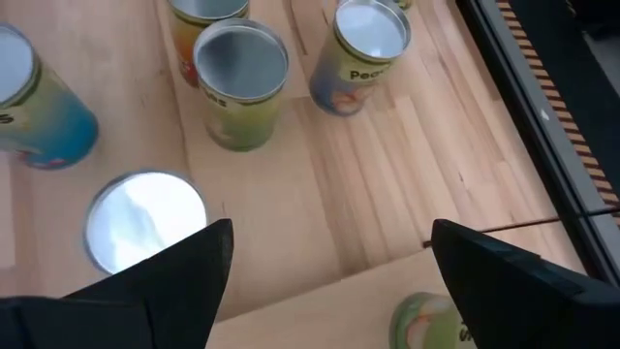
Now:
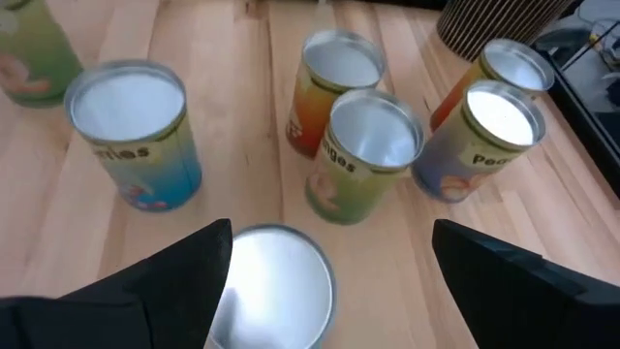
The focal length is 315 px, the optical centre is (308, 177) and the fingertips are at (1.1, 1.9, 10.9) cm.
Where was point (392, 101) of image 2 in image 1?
[256, 27]
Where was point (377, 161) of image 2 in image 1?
[243, 94]
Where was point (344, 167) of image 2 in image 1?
[217, 103]
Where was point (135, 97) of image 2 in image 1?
out of view
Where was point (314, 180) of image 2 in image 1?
[205, 115]
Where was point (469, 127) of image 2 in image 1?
[340, 45]
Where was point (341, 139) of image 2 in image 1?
[205, 77]
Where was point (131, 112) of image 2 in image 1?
out of view
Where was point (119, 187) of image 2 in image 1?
[8, 152]
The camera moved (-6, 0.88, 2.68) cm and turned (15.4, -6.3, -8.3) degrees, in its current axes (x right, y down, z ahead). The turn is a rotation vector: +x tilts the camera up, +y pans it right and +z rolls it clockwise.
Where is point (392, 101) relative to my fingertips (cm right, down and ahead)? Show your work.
Same point in image 1: (256, 27)
Lens distortion: small
With the camera's turn undone = (256, 27) rotated by (-15.4, 6.3, 8.3) degrees = (308, 119)
Shift in x = 308 − 392 = -84 px
Pixels from centre = 308 − 308 = 0 px
Depth = (focal length × move right − pixels from centre × move ahead) / shift = (315 × (-6) − 0 × 2.68) / (-84) = (-1890 − 0) / (-84) = -1890 / (-84) = 22.5 cm
Right of the camera = (x − centre x) × depth / focal length = (392 − 308) × 22.5 / 315 = 6.0 cm
Down from the camera = (y − centre y) × depth / focal length = (101 − 177) × 22.5 / 315 = -5.4 cm
Offset = (right, down, depth) − fingertips = (6.0, -5.4, 22.5) − (1.1, 1.9, 10.9) = (4.9, -7.3, 11.6) cm
Would closing now pinch that exact spot? no
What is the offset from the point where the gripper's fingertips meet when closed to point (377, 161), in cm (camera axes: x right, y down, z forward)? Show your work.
Same point in image 1: (243, 94)
Lens distortion: small
With the camera's turn undone = (243, 94) rotated by (-15.4, 6.3, 8.3) degrees = (286, 175)
Shift in x = 286 − 377 = -91 px
Pixels from centre = 286 − 308 = -22 px
Depth = (focal length × move right − pixels from centre × move ahead) / shift = (315 × (-6) − (-22) × 2.68) / (-91) = (-1890 − (-58.96)) / (-91) = -1831.04 / (-91) = 20.1 cm
Right of the camera = (x − centre x) × depth / focal length = (377 − 308) × 20.1 / 315 = 4.4 cm
Down from the camera = (y − centre y) × depth / focal length = (161 − 177) × 20.1 / 315 = -1.0 cm
Offset = (right, down, depth) − fingertips = (4.4, -1.0, 20.1) − (1.1, 1.9, 10.9) = (3.3, -2.9, 9.2) cm
Would closing now pinch that exact spot? no
